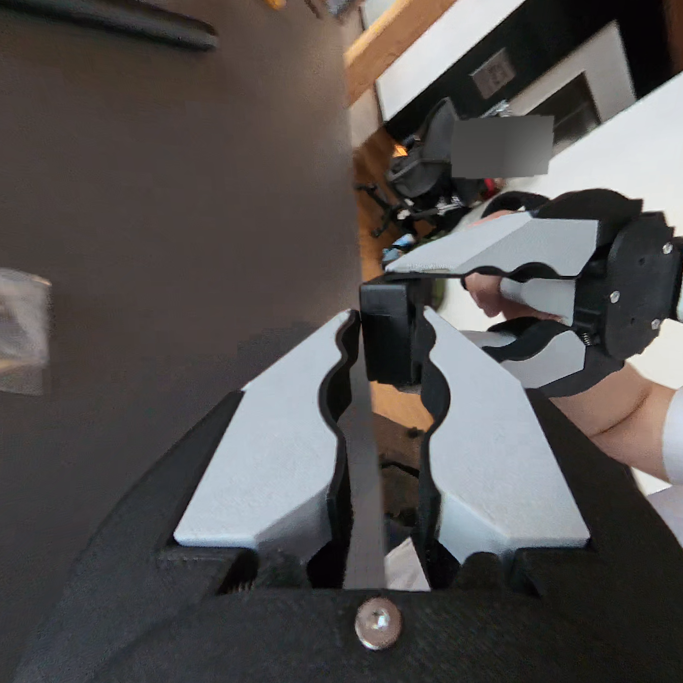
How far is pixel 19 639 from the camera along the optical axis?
4.00 inches

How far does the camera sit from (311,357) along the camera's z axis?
10.8cm

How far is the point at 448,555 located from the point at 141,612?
0.11m

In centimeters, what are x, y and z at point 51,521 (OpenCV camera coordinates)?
(-7.5, 4.8, 11.5)

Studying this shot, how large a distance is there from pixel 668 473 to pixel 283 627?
1.422 ft

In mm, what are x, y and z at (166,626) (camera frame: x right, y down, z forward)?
(-21, 36, 53)

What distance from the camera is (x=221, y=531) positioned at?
2.65 inches

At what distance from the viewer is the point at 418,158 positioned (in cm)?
289.2

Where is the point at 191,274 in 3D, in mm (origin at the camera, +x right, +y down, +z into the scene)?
(-64, -30, 188)

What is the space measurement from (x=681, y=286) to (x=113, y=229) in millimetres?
268

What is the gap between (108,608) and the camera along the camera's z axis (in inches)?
2.35

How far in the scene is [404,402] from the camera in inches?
92.94

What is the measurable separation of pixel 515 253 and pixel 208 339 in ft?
0.44

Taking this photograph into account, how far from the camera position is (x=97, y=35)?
21.3 cm

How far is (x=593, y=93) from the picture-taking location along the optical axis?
4496 mm

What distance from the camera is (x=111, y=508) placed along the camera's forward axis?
0.414 feet

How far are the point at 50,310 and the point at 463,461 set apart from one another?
13.6cm
